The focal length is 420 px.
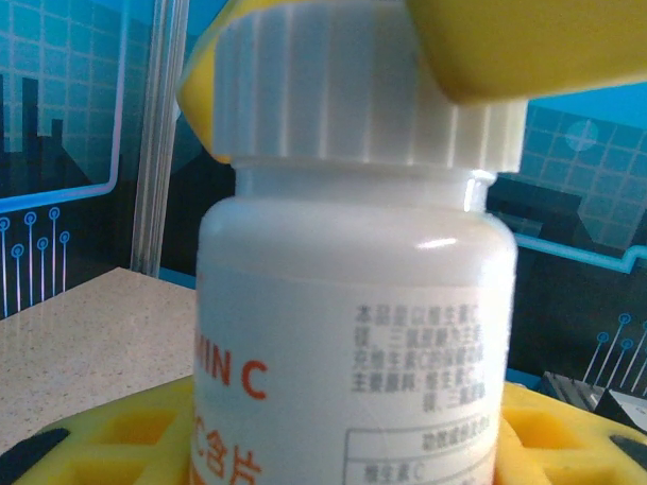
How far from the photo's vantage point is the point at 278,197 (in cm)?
5.0

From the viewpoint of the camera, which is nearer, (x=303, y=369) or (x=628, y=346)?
(x=303, y=369)

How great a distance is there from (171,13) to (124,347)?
1.653 feet

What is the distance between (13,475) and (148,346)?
0.526 meters

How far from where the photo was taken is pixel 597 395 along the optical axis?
0.644 m

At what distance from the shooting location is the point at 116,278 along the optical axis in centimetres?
68.9

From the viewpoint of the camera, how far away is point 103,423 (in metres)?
0.065

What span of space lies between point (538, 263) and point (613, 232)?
0.377ft

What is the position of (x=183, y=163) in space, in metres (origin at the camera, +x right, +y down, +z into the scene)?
(-0.246, -0.138, 0.724)

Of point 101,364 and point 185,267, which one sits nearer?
point 101,364

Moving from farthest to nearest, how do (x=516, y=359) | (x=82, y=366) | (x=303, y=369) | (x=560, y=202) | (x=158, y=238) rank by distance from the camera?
(x=158, y=238)
(x=516, y=359)
(x=560, y=202)
(x=82, y=366)
(x=303, y=369)

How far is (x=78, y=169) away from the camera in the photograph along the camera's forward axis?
582 mm

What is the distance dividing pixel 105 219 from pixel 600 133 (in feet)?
2.506

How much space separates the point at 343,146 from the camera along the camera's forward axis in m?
0.046

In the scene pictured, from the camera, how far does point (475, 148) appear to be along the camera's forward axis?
0.158ft

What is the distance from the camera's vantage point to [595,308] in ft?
2.098

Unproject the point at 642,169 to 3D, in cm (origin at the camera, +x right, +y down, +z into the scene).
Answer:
(46.1, -10.6, 58.5)

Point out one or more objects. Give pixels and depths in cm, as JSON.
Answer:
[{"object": "white bottle", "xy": [355, 334], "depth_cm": 4.5}]
